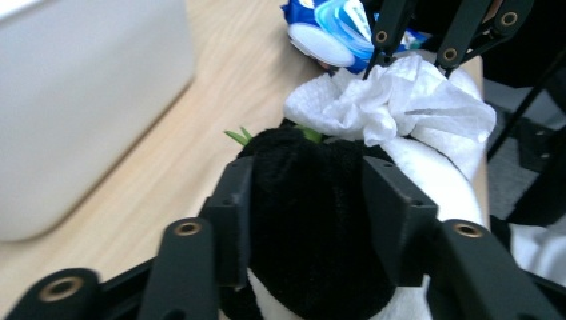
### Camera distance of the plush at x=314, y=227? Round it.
10 cm

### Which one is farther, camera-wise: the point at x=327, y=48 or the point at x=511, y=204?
The point at x=511, y=204

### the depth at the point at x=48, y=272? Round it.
21 cm

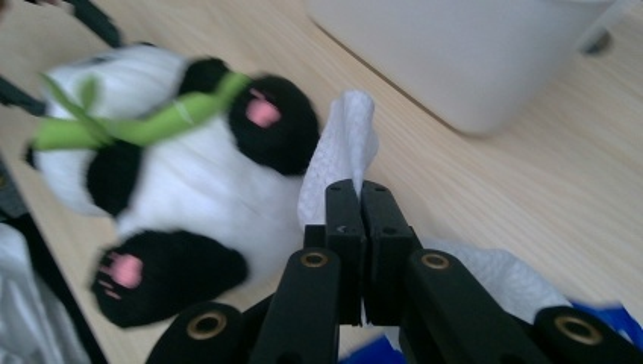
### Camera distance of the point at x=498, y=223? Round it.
26 cm

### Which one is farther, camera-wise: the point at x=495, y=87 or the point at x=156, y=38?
The point at x=156, y=38

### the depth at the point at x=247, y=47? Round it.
35 cm

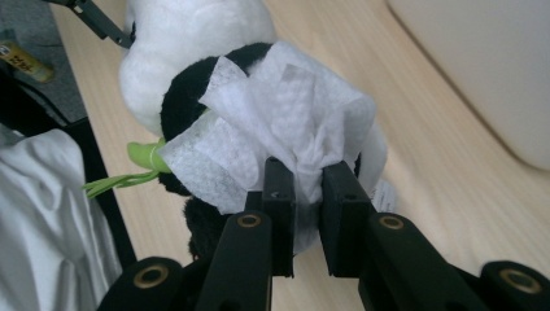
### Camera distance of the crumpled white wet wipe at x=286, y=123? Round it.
9 cm

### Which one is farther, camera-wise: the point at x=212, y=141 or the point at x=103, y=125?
The point at x=103, y=125

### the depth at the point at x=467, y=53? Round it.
23 cm

